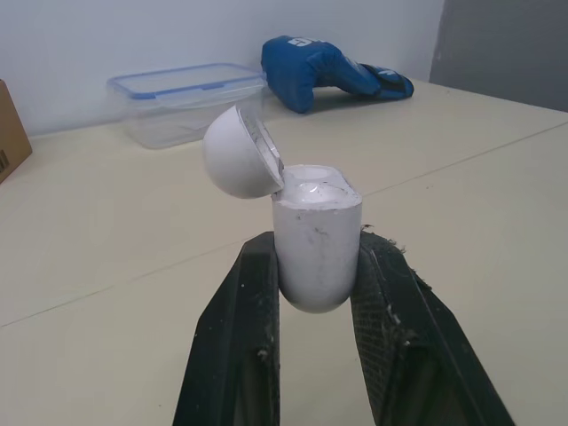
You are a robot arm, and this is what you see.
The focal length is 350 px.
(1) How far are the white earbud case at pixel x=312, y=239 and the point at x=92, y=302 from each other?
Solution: ~23.2cm
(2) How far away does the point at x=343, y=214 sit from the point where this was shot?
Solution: ~7.3cm
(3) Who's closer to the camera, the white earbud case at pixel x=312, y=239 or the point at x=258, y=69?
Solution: the white earbud case at pixel x=312, y=239
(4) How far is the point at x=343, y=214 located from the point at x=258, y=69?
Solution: ~64.4cm
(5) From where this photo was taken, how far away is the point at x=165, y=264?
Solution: ~27.8cm
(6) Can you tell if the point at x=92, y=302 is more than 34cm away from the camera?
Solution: no
